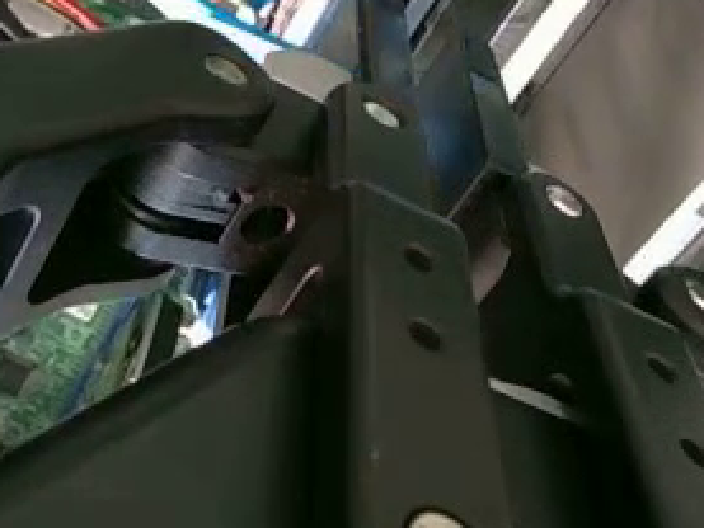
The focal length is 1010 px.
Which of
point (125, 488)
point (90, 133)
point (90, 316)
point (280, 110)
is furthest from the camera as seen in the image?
point (90, 316)

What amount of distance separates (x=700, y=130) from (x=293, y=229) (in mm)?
130

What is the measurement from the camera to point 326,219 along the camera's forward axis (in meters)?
0.101

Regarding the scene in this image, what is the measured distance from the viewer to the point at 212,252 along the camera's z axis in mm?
112

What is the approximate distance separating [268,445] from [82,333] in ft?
1.197

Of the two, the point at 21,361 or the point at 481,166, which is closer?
the point at 481,166

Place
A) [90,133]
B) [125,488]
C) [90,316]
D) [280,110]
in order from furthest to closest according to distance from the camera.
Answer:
1. [90,316]
2. [280,110]
3. [90,133]
4. [125,488]

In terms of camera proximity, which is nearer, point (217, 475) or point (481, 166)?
point (217, 475)

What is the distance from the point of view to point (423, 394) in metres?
0.079

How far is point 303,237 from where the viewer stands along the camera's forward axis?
10.5 cm

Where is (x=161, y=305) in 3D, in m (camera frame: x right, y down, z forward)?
(-0.071, 0.015, 0.376)

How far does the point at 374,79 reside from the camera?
0.132 m

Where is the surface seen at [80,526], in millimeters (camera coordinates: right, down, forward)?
(-17, 16, 65)

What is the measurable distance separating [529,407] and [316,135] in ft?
0.140

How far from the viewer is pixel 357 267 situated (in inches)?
3.48

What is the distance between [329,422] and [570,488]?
0.024m

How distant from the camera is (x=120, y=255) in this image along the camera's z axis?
11.0 cm

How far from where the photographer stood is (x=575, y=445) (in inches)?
3.68

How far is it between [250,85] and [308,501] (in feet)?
0.177

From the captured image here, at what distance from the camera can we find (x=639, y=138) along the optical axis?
10.49 inches

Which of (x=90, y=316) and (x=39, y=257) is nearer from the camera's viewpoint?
(x=39, y=257)

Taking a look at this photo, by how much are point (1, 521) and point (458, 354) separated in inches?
1.50

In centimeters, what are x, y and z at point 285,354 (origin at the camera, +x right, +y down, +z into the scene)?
(-0.6, 0.7, 8.6)
